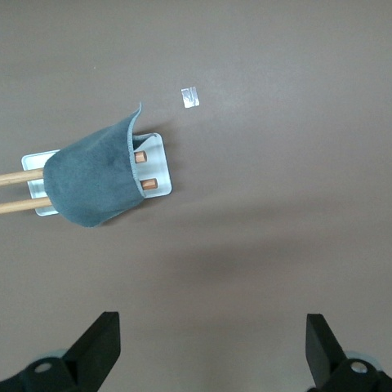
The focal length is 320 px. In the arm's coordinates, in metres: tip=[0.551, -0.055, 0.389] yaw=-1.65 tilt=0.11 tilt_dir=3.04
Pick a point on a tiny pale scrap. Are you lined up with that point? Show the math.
Tiny pale scrap: at (189, 96)
Where the gripper would land: (229, 190)
Offset right in the image ~ -0.061 m
Offset up in the image ~ 0.159 m
Image right, in the arm's axes = (cos(yaw), sin(yaw)) = (cos(-1.65), sin(-1.65)) = (-0.079, -0.997)
Image up, in the arm's axes = (-sin(yaw), cos(yaw)) = (0.997, -0.079)
Move = offset right * image right + offset up * image up = -0.061 * (-0.079, -0.997) + 0.159 * (0.997, -0.079) = (0.163, 0.048) m
Target = tip + move = (0.551, -0.055) + (0.163, 0.048) = (0.714, -0.007) m
Distance to move = sqrt(0.163**2 + 0.048**2) = 0.170 m
Lined up (within 0.02 m)? 0.170 >= 0.02, so no
